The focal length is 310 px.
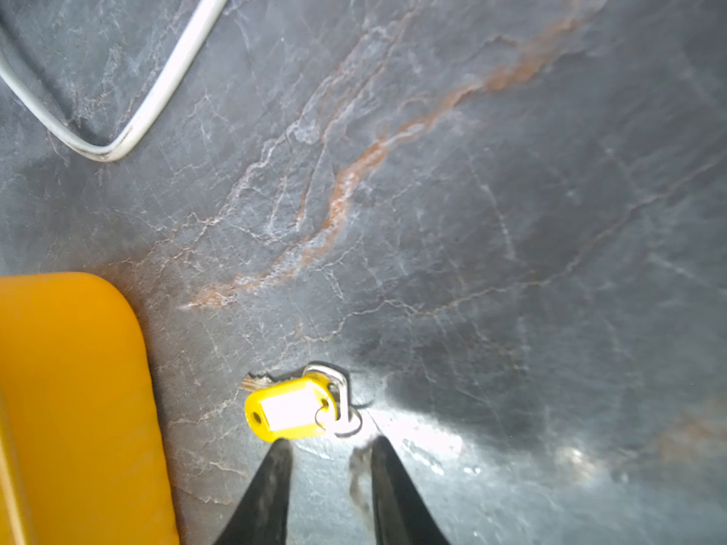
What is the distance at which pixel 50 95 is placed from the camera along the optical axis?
0.15 metres

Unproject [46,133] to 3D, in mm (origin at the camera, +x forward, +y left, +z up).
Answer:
(161, 188, 77)

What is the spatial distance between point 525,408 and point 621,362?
2.7cm

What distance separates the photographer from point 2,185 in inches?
7.37

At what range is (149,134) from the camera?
13.4 centimetres

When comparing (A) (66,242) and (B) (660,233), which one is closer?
(B) (660,233)

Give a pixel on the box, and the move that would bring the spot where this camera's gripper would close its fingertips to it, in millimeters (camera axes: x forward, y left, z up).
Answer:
[44, 377], offset (11, 114, 12)

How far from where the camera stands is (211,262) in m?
0.13

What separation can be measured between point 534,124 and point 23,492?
20.1 centimetres

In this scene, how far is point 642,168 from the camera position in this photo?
0.08 metres

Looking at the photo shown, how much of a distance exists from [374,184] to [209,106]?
79mm

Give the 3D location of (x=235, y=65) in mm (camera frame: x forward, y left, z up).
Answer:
(114, 50, 75)

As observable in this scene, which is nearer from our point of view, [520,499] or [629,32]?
[629,32]

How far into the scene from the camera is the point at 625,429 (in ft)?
0.30

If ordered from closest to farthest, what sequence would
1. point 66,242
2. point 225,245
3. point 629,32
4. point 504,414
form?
1. point 629,32
2. point 504,414
3. point 225,245
4. point 66,242

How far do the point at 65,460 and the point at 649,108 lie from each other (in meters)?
0.22

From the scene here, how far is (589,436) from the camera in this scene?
0.09 m

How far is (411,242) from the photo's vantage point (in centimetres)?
10.2
